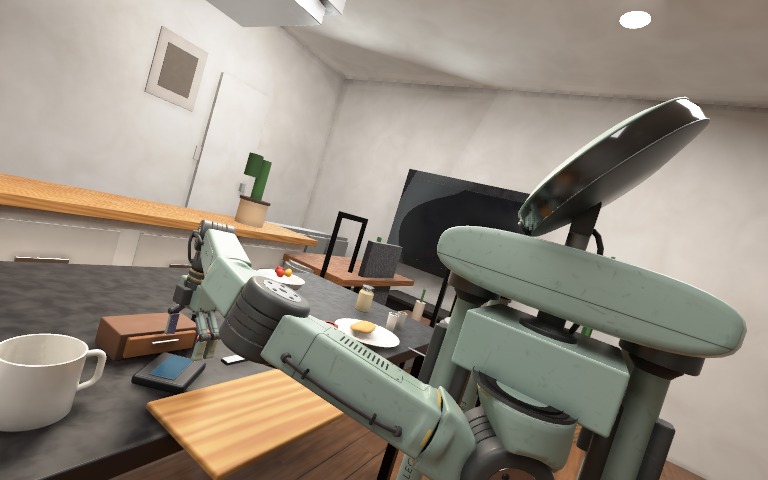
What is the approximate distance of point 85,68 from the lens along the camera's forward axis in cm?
290.1

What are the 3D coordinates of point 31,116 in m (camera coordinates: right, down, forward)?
(-2.633, -0.922, 2.727)

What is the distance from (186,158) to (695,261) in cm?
481.0

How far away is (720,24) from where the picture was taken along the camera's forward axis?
226.8 centimetres

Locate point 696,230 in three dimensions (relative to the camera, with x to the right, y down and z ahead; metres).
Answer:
(2.655, -0.081, 3.101)

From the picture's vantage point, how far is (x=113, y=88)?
3085 millimetres

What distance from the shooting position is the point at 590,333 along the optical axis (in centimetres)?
323.9

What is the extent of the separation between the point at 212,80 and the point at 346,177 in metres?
1.965

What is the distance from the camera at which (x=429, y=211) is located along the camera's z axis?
4.156 m

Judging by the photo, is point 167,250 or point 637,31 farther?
point 637,31

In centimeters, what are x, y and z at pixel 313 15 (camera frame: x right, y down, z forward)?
(-38.7, -123.2, 200.4)

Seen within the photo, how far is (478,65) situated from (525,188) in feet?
4.409

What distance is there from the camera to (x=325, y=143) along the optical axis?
5.304 metres

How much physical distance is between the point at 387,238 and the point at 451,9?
2.544 metres

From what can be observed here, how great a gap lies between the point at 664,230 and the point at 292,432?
12.063 ft

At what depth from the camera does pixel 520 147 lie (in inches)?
153.97

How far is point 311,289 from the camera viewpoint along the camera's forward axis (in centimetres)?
186.1

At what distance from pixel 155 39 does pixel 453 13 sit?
8.541ft

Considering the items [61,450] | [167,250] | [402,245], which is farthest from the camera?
[402,245]

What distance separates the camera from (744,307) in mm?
2902

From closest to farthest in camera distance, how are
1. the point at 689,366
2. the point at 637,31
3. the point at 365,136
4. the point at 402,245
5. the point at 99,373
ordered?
1. the point at 689,366
2. the point at 99,373
3. the point at 637,31
4. the point at 402,245
5. the point at 365,136

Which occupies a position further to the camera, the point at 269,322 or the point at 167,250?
the point at 167,250

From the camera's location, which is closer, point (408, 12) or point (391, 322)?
point (391, 322)
